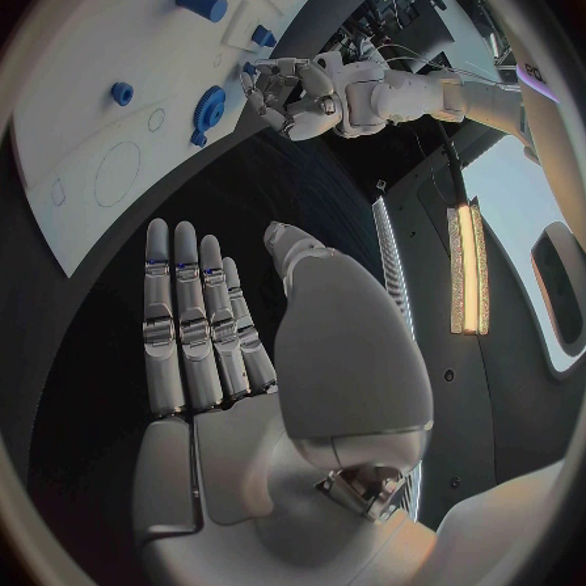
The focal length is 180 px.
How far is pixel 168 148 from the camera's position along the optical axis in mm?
171

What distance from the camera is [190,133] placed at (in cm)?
19.3

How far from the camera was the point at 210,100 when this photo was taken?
0.17 meters

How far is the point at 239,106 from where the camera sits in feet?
0.89

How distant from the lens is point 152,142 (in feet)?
0.45

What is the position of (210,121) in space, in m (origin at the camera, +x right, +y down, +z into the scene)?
(-0.117, -0.200, 0.192)

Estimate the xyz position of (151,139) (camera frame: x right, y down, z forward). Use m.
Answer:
(-0.159, -0.140, 0.131)

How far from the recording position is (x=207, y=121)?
19.0 cm

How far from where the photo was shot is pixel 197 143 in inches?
8.24

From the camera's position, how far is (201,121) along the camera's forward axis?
183 mm

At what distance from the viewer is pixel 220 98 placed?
0.18 meters
